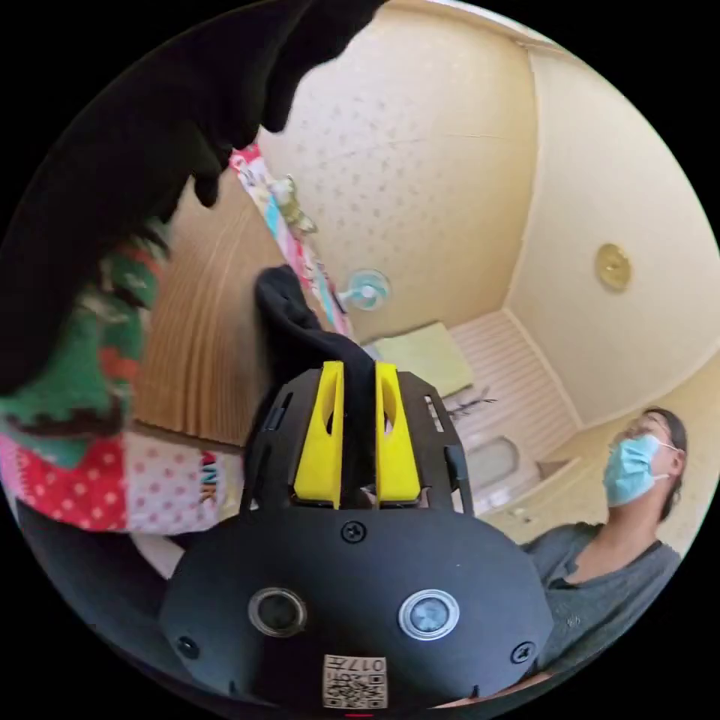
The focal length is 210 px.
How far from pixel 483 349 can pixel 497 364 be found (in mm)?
291

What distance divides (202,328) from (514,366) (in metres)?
3.152

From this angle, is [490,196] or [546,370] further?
[546,370]

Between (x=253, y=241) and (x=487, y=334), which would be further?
(x=487, y=334)

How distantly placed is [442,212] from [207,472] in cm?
207.6

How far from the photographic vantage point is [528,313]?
93.36 inches

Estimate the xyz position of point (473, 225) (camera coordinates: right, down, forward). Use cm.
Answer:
(104.1, -134.8, 156.9)

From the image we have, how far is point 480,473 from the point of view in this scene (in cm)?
205.5

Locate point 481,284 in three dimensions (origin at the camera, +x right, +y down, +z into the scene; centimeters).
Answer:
(148.2, -104.5, 228.8)

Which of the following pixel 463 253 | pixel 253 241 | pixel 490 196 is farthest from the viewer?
pixel 463 253

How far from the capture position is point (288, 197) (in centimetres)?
93.9

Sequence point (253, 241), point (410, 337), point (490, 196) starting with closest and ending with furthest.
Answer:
point (253, 241)
point (490, 196)
point (410, 337)

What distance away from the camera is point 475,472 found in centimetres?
207.8

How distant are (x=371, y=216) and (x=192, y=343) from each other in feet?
5.286

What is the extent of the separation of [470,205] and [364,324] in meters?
1.623

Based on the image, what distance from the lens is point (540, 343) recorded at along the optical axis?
2.362m

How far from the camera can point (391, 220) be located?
141.6 cm

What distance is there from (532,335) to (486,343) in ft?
2.560

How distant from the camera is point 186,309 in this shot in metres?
0.226

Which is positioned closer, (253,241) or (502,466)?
(253,241)

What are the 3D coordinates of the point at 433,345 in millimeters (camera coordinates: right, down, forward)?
(855, -278, 2479)

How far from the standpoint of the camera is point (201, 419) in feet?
0.649

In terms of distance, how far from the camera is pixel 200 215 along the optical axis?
28.5 centimetres
